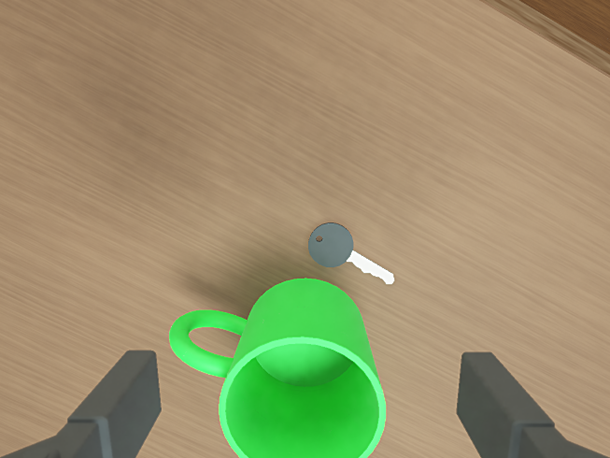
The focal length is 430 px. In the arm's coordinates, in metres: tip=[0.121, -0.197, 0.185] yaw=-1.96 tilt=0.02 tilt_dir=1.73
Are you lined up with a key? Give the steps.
Key: at (341, 250)
Where the gripper would land: (310, 266)
Offset right in the picture: about 0.018 m
Offset up in the picture: about 0.011 m
Picture right, in the arm's axes = (cos(yaw), sin(yaw)) = (cos(-1.96), sin(-1.96)) = (-0.379, -0.925)
Picture up, in the arm's axes = (-sin(yaw), cos(yaw)) = (0.925, -0.379)
Move = offset right * picture right + offset up * picture up = 0.018 * (-0.379, -0.925) + 0.011 * (0.925, -0.379) = (0.003, -0.021) m
Target = tip + move = (0.121, -0.197) + (0.003, -0.021) = (0.124, -0.218) m
Distance to move = sqrt(0.003^2 + (-0.021)^2) = 0.021 m
Lined up (within 0.02 m)? 0.021 >= 0.02, so no
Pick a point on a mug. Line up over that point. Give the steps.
Mug: at (293, 386)
Where the gripper would land: (310, 266)
Offset right in the picture: about -0.011 m
Offset up in the picture: about -0.081 m
Picture right, in the arm's axes = (cos(yaw), sin(yaw)) = (cos(-1.96), sin(-1.96)) = (-0.379, -0.925)
Picture up, in the arm's axes = (-sin(yaw), cos(yaw)) = (0.925, -0.379)
Move = offset right * picture right + offset up * picture up = -0.011 * (-0.379, -0.925) + (-0.081) * (0.925, -0.379) = (-0.071, 0.041) m
Target = tip + move = (0.121, -0.197) + (-0.071, 0.041) = (0.050, -0.156) m
Distance to move = sqrt((-0.071)^2 + 0.041^2) = 0.082 m
Lined up already (within 0.02 m)? 0.082 >= 0.02, so no
